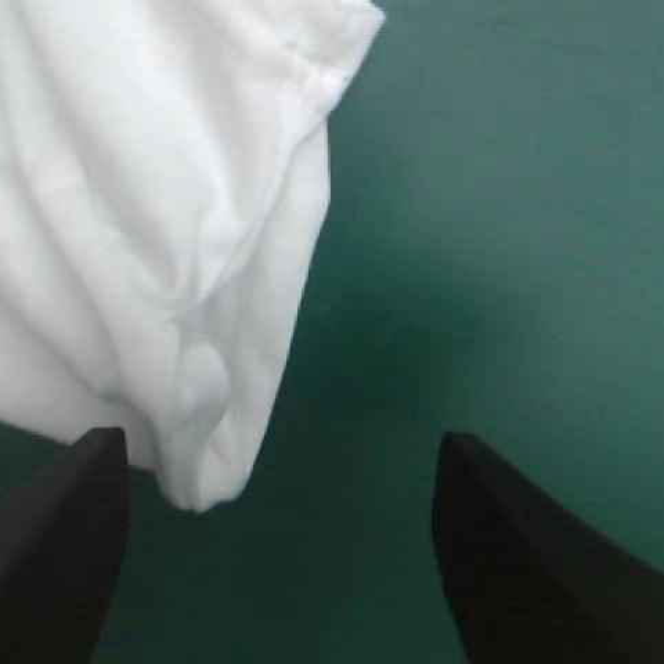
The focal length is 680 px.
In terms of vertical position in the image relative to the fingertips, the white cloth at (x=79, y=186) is further up.
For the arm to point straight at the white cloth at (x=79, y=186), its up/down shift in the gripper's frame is 0.05 meters up.
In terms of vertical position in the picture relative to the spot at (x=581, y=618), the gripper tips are further up.
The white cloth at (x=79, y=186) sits 0.07 meters from the gripper's fingertips.
